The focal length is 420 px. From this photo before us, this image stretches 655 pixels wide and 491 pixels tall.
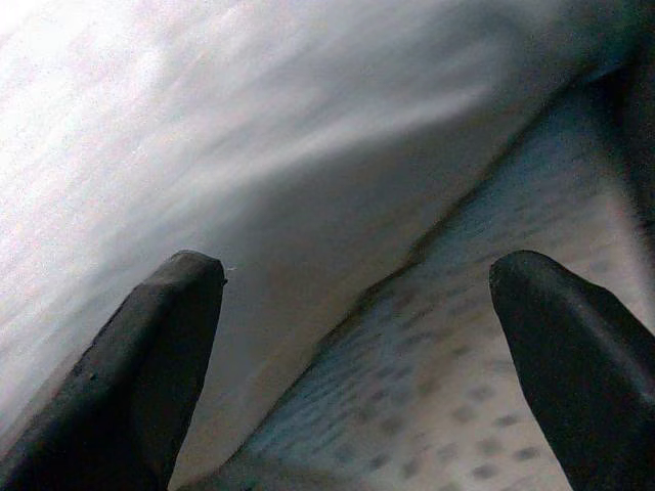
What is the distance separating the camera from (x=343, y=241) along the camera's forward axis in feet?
0.56

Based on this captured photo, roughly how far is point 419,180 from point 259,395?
0.399ft

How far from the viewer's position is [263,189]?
5.69 inches

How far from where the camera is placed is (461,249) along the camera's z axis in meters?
0.28

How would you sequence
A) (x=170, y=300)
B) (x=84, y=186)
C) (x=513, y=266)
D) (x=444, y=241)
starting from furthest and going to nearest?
(x=444, y=241)
(x=84, y=186)
(x=513, y=266)
(x=170, y=300)

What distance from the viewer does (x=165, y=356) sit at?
6.9 centimetres

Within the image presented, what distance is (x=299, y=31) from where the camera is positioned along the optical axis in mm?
172

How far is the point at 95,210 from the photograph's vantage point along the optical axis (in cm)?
12.9

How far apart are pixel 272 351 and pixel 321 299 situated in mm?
29

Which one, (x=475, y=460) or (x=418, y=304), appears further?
(x=418, y=304)

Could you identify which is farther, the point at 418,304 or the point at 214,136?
the point at 418,304

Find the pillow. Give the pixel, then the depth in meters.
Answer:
[256,153], 0.148 meters

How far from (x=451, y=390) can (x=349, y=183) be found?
137 mm

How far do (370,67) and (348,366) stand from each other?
0.16 metres

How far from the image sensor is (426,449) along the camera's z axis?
0.21 meters

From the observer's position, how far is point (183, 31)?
167mm

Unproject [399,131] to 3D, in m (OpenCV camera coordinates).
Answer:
(0.031, -0.047, 0.180)

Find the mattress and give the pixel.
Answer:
(461, 389)

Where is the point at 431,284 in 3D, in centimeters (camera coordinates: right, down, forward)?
(6.7, 2.8, 26.9)
